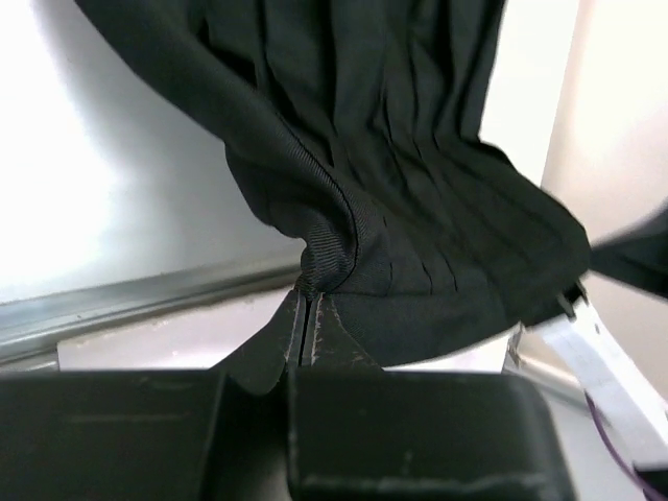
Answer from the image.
**Question:** For this photo, is point (493, 93) or point (501, 343) closer to the camera?
**Answer:** Point (493, 93) is the nearer one.

**Question:** Give an estimate of the distance between point (82, 309) and point (57, 146). Answer in m.
**Answer:** roughly 0.099 m

**Question:** What's the depth of point (57, 146) in this frame? Answer in m.
**Answer:** I'd estimate 0.222 m.

**Question:** From the camera's point of view, which is nearer: point (145, 25) or point (82, 309)?
**Answer:** Point (145, 25) is in front.

**Question:** Does point (22, 256) fall at a range of less than 0.3 m from the camera?
**Answer:** yes

**Question:** Calculate the distance from point (97, 254) to point (145, 25). Answer in m.
**Answer:** They're about 0.139 m apart.

**Question:** More than 0.4 m between the camera and point (97, 254)?
**Answer:** no

**Question:** Straight-line distance, point (501, 343) to point (22, 256)? Answer in m.
**Answer:** Roughly 0.793 m.

